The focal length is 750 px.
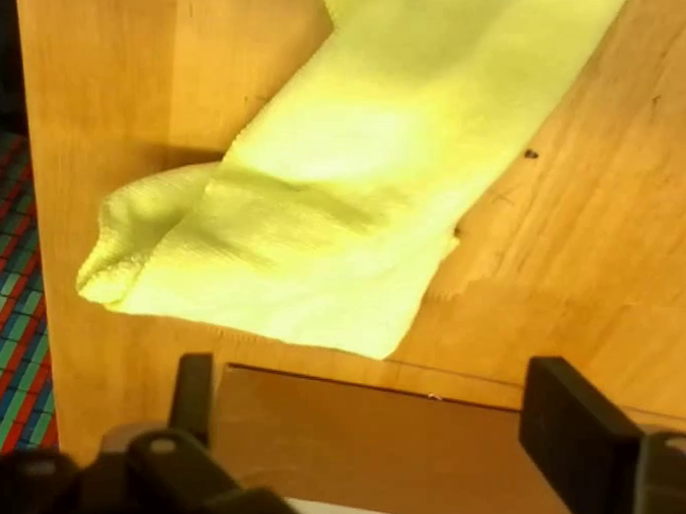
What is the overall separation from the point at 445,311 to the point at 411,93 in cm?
14.5

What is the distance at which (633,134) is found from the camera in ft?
1.04

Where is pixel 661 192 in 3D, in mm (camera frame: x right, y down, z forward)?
(130, -26, 334)

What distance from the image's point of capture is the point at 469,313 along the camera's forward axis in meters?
0.39

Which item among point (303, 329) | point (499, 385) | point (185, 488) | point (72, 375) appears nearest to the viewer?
point (185, 488)

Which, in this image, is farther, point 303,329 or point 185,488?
point 303,329

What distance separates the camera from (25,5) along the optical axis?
0.963ft

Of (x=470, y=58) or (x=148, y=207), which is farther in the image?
(x=148, y=207)

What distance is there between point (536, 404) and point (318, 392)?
272 mm

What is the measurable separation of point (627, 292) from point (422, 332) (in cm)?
9.9

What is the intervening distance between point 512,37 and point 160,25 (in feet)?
0.44

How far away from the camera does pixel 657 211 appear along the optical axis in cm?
34.1

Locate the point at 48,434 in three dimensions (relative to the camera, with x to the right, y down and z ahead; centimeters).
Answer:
(-34.9, 21.1, 84.1)

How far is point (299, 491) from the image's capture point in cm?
37.6

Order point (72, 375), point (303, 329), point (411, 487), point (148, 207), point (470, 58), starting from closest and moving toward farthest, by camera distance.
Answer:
point (470, 58)
point (148, 207)
point (303, 329)
point (411, 487)
point (72, 375)

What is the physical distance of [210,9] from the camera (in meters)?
0.29

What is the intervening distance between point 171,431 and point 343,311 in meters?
0.22

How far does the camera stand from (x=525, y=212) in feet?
1.13

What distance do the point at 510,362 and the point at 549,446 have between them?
0.852 feet

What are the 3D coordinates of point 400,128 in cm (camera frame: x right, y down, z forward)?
(2.1, -4.8, 28.8)

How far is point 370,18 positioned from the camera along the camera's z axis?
262 millimetres

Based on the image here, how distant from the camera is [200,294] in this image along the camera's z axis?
0.926 feet

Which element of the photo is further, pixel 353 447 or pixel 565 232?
pixel 353 447
